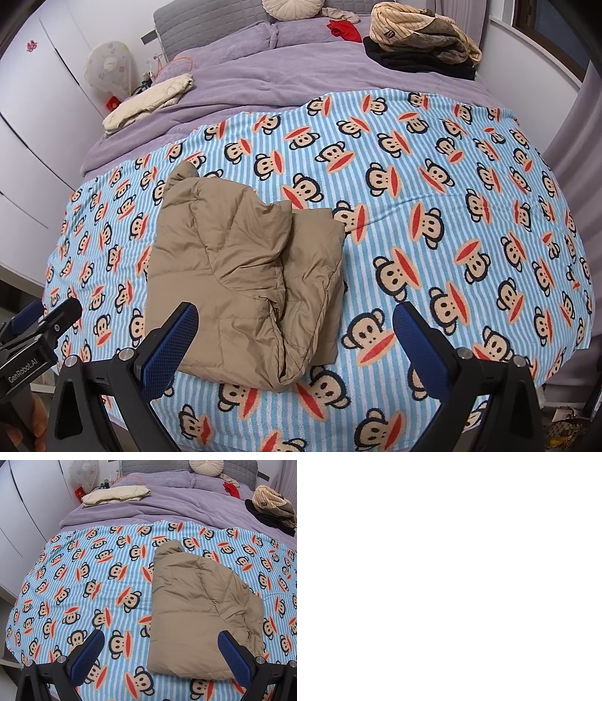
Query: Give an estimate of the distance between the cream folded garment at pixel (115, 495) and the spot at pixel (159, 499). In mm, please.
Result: 291 mm.
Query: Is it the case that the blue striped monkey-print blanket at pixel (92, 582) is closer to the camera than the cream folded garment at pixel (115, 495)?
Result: Yes.
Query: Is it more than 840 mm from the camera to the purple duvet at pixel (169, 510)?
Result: No.
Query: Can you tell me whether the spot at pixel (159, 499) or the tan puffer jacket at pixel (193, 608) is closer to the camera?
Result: The tan puffer jacket at pixel (193, 608).
